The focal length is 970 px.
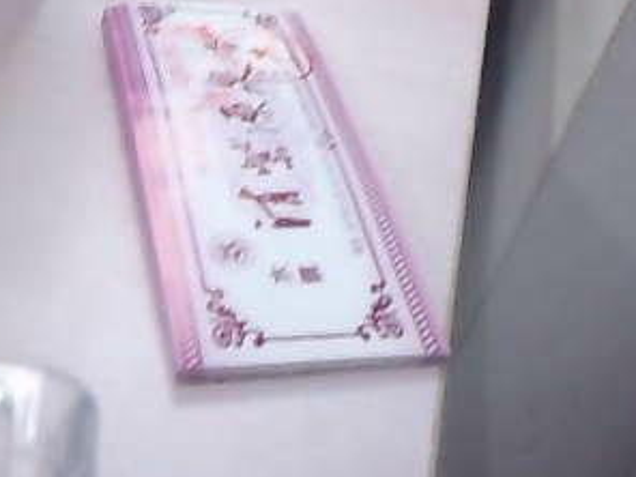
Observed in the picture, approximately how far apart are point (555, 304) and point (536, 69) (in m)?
0.10

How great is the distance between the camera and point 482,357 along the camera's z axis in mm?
386

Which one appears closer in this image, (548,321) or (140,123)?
(140,123)

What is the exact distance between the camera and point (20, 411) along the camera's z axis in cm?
18.5

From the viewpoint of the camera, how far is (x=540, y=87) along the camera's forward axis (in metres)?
0.37

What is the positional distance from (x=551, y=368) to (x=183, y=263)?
20.7cm

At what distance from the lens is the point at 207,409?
0.20 meters

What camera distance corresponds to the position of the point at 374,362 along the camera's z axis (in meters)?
0.21

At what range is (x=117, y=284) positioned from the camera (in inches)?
8.39

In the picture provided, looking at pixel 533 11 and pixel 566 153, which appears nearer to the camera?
pixel 566 153

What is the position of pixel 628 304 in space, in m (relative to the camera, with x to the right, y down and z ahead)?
(0.107, 0.022, 0.348)

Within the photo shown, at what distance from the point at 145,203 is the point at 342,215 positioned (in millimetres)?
47

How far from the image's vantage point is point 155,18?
0.906 feet

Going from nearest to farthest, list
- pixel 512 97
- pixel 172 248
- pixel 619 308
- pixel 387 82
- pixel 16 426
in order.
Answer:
pixel 16 426
pixel 172 248
pixel 387 82
pixel 619 308
pixel 512 97

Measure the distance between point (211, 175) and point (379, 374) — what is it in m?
0.06

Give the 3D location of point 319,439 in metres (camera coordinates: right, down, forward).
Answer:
(0.000, 0.040, 0.196)

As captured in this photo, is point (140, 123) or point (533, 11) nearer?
point (140, 123)

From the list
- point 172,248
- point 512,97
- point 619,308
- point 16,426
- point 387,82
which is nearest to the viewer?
point 16,426

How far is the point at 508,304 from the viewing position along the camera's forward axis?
36.4cm

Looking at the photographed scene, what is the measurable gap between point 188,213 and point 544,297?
0.17m

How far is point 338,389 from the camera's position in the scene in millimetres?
206

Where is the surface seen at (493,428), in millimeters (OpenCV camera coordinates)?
(71, 77, 408)

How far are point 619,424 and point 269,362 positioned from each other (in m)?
0.23
